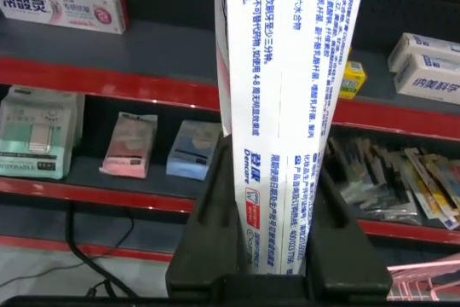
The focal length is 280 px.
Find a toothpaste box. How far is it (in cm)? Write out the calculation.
Pixel: (99, 15)
Opposite edges: (7, 17), (125, 17)
Size in the image = 125 - 7 = 118 px
Real size: about 19.6 cm
Depth = focal length * real size / size in the image = 280 * 19.6 / 118 = 46.5 cm
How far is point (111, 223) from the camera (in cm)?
109.6
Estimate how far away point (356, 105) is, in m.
0.43
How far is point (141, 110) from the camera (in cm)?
89.8
